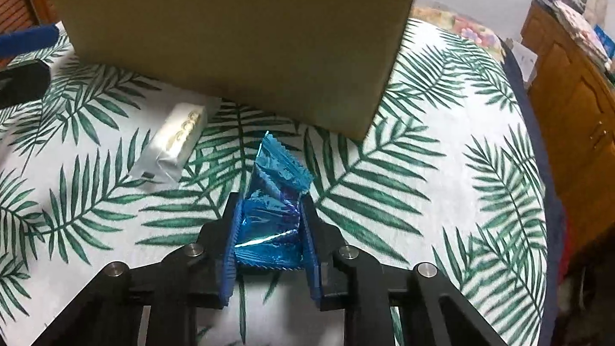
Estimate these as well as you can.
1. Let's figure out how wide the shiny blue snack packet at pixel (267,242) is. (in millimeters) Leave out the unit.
24
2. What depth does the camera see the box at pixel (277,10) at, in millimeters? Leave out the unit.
112
